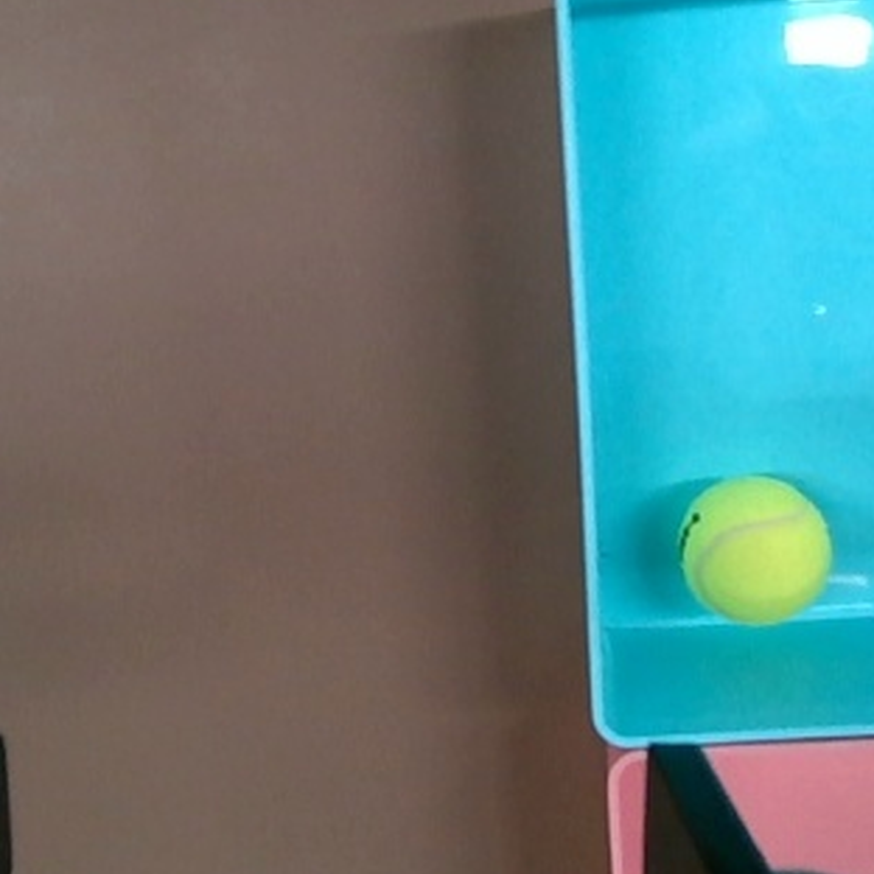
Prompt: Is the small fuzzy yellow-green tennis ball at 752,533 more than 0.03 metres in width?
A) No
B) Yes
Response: B) Yes

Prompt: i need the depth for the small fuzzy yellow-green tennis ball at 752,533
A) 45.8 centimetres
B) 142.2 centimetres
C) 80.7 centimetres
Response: A) 45.8 centimetres

